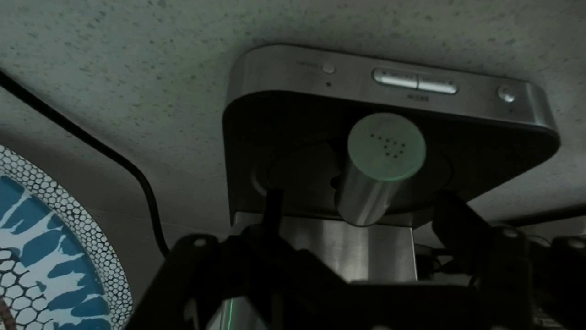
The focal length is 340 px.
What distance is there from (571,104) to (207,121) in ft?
0.725

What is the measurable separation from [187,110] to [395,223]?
7.78 inches

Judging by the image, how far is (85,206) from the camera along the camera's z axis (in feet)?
1.366

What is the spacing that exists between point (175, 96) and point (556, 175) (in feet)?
0.981

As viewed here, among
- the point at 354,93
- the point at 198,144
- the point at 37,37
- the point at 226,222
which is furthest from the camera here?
the point at 226,222

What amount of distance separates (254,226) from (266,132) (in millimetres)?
61

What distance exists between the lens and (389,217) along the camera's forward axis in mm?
281

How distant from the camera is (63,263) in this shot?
0.283 metres

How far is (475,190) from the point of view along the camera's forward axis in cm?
22.0

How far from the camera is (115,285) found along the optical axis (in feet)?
0.967

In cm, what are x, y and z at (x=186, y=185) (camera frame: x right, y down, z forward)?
(-10.8, 2.0, 33.6)

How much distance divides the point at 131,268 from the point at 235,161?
1.094ft

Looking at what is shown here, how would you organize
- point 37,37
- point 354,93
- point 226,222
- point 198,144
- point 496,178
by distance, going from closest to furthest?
point 354,93 → point 37,37 → point 496,178 → point 198,144 → point 226,222

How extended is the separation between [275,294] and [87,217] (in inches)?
9.50

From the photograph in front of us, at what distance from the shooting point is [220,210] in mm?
401

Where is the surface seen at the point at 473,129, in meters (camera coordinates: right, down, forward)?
(0.083, -0.017, 0.156)

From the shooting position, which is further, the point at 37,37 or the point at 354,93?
the point at 37,37

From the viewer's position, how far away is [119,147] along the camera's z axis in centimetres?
26.8

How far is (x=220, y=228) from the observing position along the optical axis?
1.545 ft

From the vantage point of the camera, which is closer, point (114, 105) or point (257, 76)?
point (257, 76)

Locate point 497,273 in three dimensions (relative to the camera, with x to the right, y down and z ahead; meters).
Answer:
(0.055, 0.029, 0.091)

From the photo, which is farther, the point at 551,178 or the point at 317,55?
the point at 551,178

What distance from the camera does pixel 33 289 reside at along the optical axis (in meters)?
0.276
